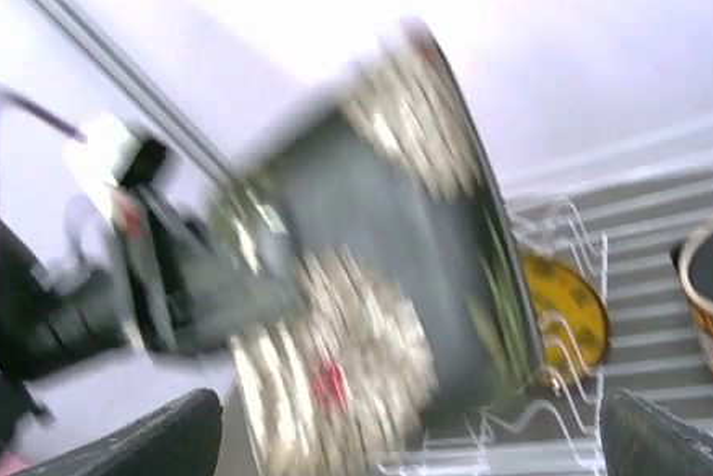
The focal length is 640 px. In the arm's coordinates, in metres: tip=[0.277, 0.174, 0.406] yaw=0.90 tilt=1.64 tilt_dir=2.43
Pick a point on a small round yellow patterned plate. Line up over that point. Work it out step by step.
Small round yellow patterned plate: at (561, 291)
Where the gripper would land: below the image
Gap right in the image ≈ -0.022 m
Gap up in the image ≈ 0.319 m
Image right, in the arm's axes = (cos(yaw), sin(yaw)) = (cos(0.90), sin(0.90)) = (0.622, 0.783)
Image up, in the arm's axes = (-sin(yaw), cos(yaw)) = (-0.783, 0.622)
Move = gap right × image right + gap up × image up = -0.022 × (0.622, 0.783) + 0.319 × (-0.783, 0.622) = (-0.263, 0.181) m
New position = tip + move = (0.277, 0.174) + (-0.263, 0.181) = (0.014, 0.355) m
Length of the move = √((-0.263)² + 0.181²) = 0.319 m
Lined up to begin with (within 0.02 m)? 0.319 ≥ 0.02, so no
